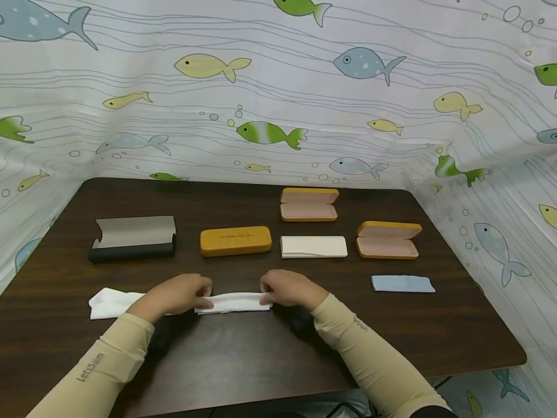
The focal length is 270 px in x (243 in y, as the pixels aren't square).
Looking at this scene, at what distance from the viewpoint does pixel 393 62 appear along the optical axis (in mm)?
553

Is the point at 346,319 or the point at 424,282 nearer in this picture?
the point at 346,319

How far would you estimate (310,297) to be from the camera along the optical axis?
0.46 m

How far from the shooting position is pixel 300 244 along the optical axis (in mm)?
642

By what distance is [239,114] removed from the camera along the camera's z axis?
2.115 ft

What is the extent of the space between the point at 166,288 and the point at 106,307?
0.15 meters

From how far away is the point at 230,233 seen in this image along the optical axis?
0.65 metres

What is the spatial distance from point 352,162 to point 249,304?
49.2 centimetres

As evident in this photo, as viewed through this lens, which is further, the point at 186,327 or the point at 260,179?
the point at 260,179

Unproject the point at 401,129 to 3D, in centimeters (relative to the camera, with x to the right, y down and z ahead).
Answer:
(30.8, -22.2, 65.2)

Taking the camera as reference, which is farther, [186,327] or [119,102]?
[119,102]

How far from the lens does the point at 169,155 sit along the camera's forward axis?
2.406ft

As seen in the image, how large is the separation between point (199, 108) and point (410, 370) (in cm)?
69.3

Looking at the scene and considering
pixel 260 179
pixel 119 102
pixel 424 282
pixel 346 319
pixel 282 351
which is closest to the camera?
pixel 346 319

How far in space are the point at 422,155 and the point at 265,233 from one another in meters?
0.52

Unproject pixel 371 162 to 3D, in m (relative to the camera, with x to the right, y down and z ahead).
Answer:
(0.264, -0.147, 0.743)

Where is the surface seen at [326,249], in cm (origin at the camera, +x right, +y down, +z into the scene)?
(11.6, 11.0, 64.3)

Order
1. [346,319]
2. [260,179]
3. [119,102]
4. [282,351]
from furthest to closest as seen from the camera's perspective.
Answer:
1. [260,179]
2. [119,102]
3. [282,351]
4. [346,319]

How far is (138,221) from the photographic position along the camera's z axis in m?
0.67

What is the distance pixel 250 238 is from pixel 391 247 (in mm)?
361

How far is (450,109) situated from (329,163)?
1.096ft

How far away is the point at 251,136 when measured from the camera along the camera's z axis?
26.61 inches

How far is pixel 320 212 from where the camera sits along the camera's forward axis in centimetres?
76.7
